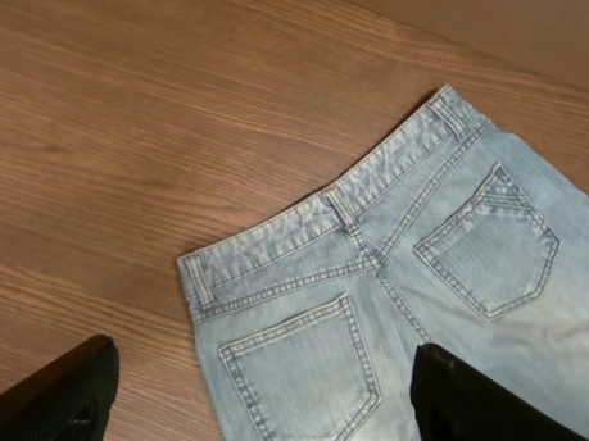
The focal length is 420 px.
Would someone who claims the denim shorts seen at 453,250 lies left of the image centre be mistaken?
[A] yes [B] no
A
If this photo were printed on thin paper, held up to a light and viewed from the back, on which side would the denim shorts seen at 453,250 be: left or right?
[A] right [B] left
B
